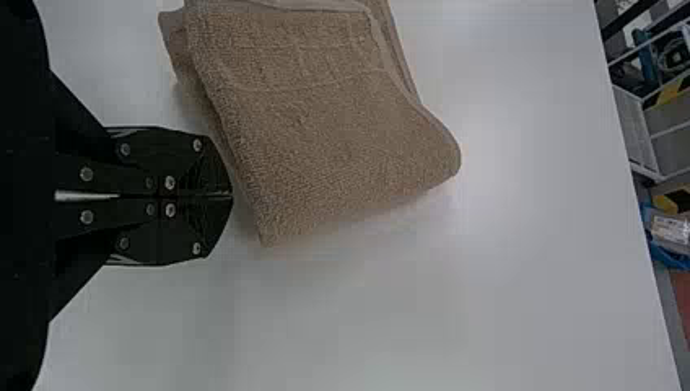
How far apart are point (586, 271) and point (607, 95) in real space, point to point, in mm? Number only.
279
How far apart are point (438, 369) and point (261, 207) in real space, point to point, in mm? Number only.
167
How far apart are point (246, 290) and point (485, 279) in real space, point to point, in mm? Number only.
191
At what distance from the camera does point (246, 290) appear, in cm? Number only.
22.1
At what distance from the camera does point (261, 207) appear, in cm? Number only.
21.5
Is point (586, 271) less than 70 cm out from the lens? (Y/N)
Y
